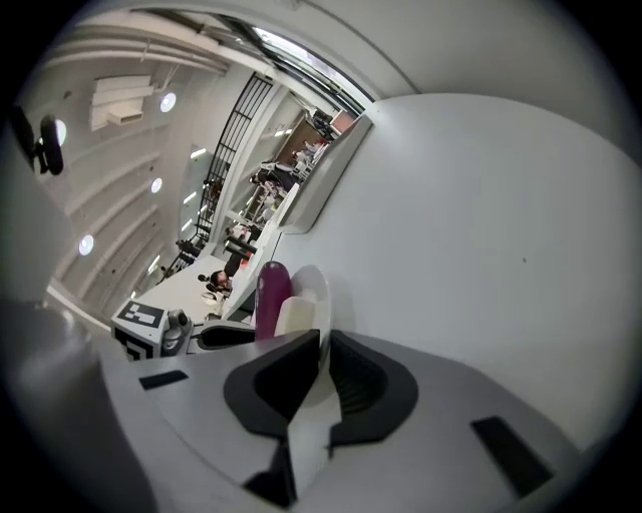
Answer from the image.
Does the camera see the eggplant at (269, 296) from a shorter distance than the spot at (226, 195)?
A: No
B: Yes
Answer:
B
What is the distance between the camera and the spot at (372, 168)?
A: 21 centimetres
B: 34 centimetres
C: 54 centimetres
Answer:
A
Tell me the distance from the camera to the spot at (450, 195).
A: 6 centimetres
B: 9 centimetres
Answer:
B
Measure how much further back the spot at (226, 192) is relative to the spot at (341, 202).
A: 124 centimetres
B: 186 centimetres
C: 279 centimetres
D: 419 centimetres
Answer:
D
Camera-to-spot at (240, 152) range?
A: 371 centimetres
B: 86 centimetres
C: 178 centimetres
D: 770 centimetres
Answer:
A
Compute the depth of the spot at (207, 158) in camera coordinates.
A: 364 centimetres
B: 169 centimetres
C: 79 centimetres
Answer:
A
How far is it from the spot at (372, 168) over to the eggplant at (269, 296)?
A: 35 centimetres
B: 23 centimetres
Answer:
B
How far apart are the spot at (240, 152) and the spot at (450, 195) in real space, point to point?
A: 2080 centimetres
B: 548 centimetres
C: 1067 centimetres
Answer:
B
